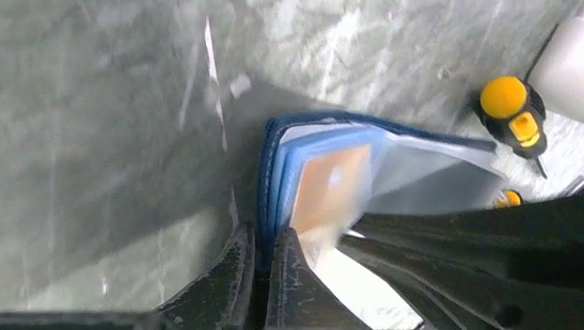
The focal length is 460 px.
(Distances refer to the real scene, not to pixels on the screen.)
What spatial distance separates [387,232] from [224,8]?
0.11 meters

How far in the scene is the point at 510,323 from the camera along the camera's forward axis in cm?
14.4

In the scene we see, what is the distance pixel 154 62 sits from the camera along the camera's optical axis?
12.0cm

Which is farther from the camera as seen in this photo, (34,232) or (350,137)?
(350,137)

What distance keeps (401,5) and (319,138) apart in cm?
6.1

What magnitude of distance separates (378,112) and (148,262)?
0.11 m

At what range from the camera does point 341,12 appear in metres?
0.15

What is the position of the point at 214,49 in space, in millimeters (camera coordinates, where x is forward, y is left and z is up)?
(130, 22, 32)

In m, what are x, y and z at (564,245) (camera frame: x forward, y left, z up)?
(0.144, -0.086, -0.025)

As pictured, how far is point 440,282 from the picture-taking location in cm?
16.6

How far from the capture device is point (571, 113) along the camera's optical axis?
25.7 cm

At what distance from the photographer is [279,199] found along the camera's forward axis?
0.15m

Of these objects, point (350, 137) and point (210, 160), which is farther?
point (350, 137)

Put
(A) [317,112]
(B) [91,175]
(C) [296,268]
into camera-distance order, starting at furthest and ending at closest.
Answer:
(A) [317,112] > (B) [91,175] > (C) [296,268]

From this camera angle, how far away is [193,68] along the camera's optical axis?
0.423 feet

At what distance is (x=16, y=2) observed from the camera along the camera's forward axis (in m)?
0.10

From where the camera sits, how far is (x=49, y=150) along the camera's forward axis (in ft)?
0.37

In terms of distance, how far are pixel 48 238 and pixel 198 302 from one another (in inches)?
2.48

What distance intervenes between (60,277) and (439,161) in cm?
16.8

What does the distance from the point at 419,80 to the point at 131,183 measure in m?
0.13

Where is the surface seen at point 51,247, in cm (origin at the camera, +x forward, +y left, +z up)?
(12.5, 6.6, -2.3)

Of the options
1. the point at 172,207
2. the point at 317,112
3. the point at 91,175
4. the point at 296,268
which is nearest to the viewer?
the point at 296,268
